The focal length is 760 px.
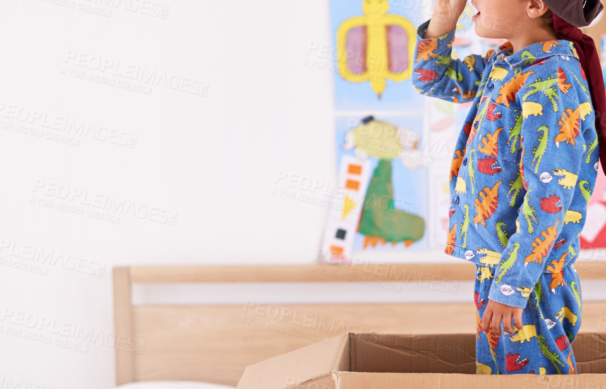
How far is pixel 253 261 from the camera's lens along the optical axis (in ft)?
6.78

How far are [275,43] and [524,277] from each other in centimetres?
118

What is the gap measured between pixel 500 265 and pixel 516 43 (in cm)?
38

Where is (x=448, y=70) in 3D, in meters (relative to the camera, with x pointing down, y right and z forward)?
(-0.21, 0.25, 1.30)

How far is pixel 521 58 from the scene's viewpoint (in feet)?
3.76

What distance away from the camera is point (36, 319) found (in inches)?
83.4

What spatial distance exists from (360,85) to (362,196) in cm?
29

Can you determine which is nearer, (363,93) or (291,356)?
(291,356)

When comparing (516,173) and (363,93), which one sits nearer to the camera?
(516,173)

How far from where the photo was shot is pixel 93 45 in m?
2.07

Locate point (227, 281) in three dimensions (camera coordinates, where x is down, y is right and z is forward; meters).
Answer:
(0.23, -0.20, 2.01)

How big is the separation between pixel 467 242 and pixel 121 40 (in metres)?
1.26

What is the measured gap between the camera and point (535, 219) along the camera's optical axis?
3.42 feet

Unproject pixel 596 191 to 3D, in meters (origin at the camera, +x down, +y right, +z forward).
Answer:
(-0.01, 0.77, 1.96)

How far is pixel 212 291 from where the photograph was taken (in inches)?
81.7

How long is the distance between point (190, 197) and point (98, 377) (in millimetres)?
555

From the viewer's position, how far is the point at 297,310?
2.02 metres

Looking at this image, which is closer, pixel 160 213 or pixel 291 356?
pixel 291 356

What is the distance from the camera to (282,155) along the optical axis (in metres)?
2.05

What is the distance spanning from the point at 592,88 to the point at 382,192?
916 mm

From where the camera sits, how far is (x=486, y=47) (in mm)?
1979
